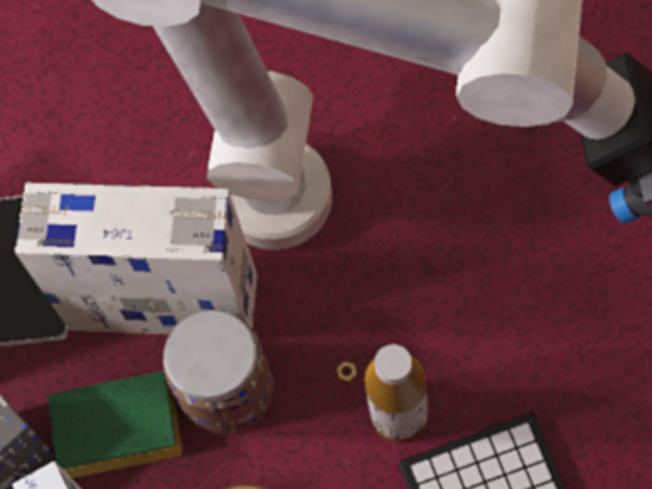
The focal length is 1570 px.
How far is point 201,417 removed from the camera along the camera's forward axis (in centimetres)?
140.4

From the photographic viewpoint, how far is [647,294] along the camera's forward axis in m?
1.473

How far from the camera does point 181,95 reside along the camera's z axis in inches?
62.60

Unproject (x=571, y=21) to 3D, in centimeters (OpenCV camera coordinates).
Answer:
(17.8, -16.2, 114.8)

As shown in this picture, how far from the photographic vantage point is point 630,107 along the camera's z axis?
48.48 inches

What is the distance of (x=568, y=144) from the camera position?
1.536m

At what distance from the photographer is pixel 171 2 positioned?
1112 millimetres

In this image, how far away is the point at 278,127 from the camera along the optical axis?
1.358 meters

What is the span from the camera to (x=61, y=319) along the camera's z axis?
4.920ft

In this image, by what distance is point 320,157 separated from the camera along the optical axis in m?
1.517

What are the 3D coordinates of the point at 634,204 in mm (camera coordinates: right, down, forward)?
(266, -34, 1374)

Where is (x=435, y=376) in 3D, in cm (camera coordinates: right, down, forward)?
(10.1, 12.2, 145.8)
